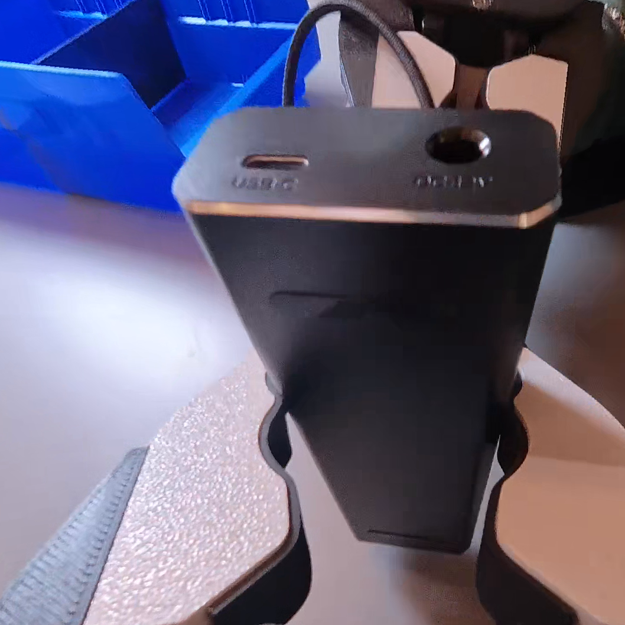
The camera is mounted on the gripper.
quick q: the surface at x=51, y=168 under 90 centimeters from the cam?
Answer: yes
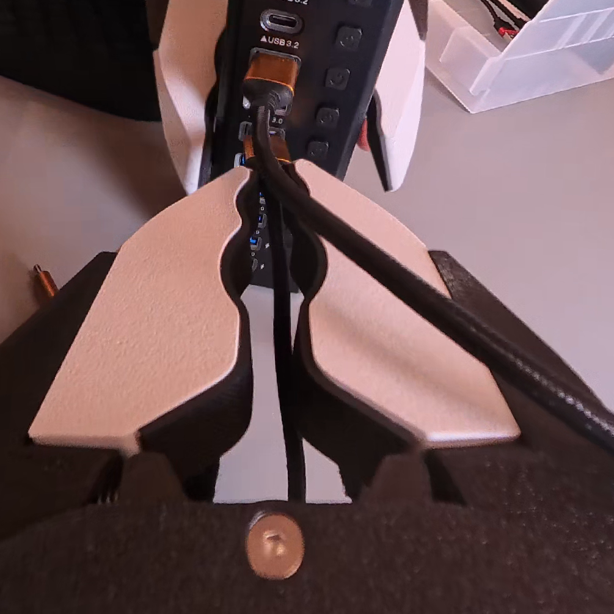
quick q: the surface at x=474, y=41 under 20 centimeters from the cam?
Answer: no
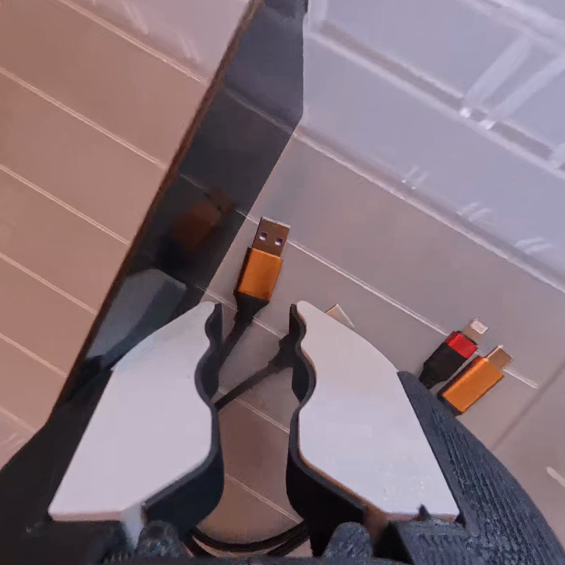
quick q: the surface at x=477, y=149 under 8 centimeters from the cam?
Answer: no
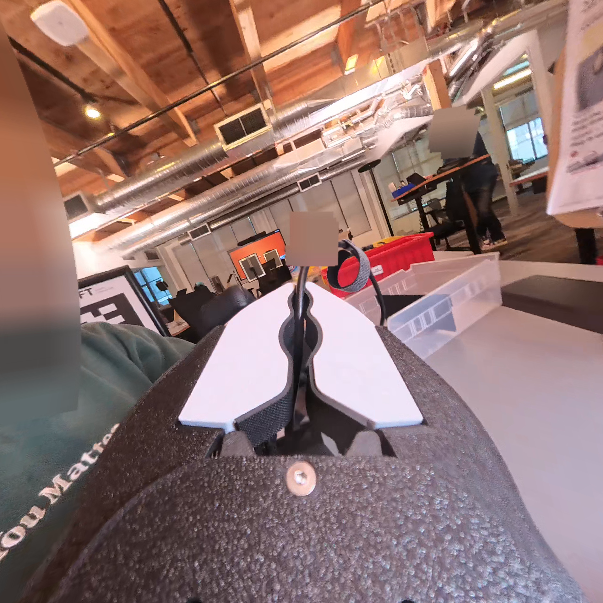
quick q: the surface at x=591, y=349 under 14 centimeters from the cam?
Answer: no
